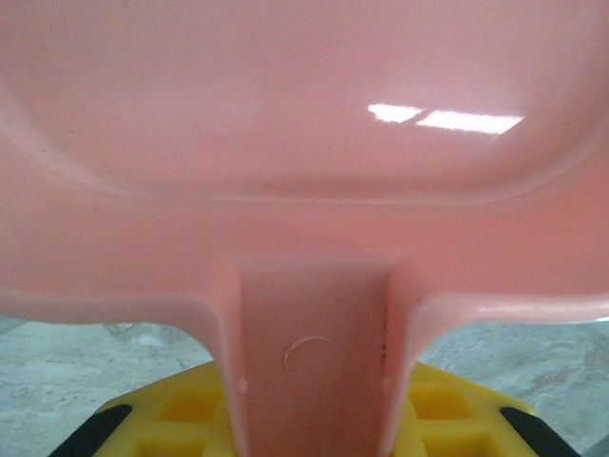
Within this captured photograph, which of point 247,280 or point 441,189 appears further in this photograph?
point 441,189

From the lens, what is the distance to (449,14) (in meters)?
0.066

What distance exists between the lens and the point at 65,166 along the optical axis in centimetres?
7.4

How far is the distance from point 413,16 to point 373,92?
0.047ft

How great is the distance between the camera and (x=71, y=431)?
26.3 centimetres

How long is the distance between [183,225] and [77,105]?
0.034m

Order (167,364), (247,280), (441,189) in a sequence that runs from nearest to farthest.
(247,280) < (441,189) < (167,364)

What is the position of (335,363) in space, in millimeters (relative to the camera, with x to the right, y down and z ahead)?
(4, 20, 56)

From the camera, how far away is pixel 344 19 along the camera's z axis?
0.066 m

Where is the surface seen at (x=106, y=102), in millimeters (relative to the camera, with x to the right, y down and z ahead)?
(-39, -25, 72)

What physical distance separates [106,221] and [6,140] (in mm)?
28

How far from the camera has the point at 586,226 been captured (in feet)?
0.198

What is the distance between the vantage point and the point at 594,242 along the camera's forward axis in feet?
0.188

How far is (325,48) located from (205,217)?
0.038 metres

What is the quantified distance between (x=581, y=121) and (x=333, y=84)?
0.047 meters

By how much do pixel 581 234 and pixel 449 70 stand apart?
0.036 meters

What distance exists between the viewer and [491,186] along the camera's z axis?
72 millimetres

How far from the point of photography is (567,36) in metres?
0.067

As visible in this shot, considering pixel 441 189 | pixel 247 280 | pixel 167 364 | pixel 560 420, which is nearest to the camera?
pixel 247 280

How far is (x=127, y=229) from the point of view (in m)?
0.062

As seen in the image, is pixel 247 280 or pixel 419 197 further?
pixel 419 197

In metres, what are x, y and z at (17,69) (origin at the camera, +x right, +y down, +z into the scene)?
(-0.055, -0.030, 0.070)

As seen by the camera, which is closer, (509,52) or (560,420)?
(509,52)
